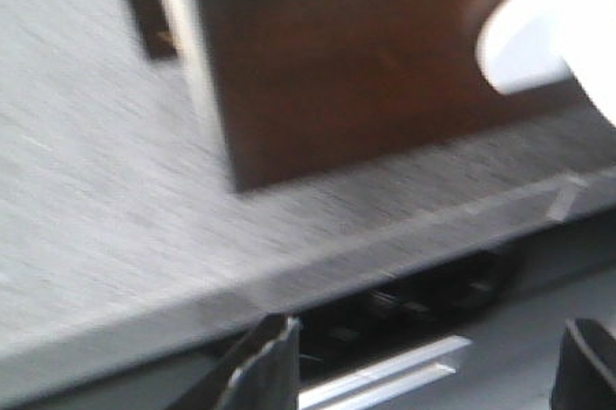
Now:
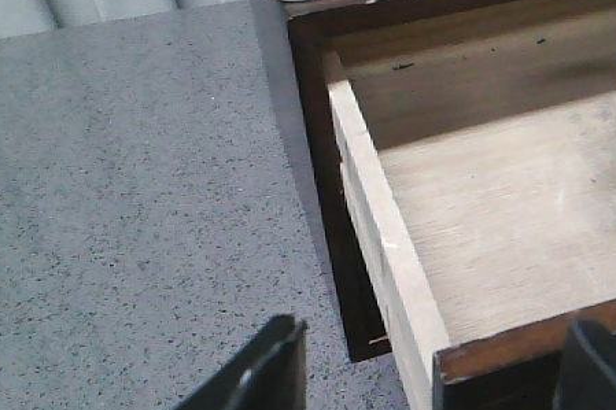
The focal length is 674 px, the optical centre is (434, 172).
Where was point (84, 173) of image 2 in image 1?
out of view
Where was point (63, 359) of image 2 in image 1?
out of view
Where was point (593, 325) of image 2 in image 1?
on the gripper
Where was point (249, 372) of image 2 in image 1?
on the gripper
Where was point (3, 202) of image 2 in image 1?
out of view
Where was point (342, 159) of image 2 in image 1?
out of view
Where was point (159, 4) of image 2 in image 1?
out of view
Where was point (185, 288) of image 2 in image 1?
out of view
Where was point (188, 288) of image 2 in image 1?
out of view
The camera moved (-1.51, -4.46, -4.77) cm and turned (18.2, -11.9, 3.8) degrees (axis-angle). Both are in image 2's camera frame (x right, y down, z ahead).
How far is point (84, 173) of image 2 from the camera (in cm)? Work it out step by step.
Match in image 1: out of view, so can't triangulate
Estimated depth ≈ 51.7 cm
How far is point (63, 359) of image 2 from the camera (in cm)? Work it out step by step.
Match in image 1: out of view, so can't triangulate
Estimated depth ≈ 38.6 cm
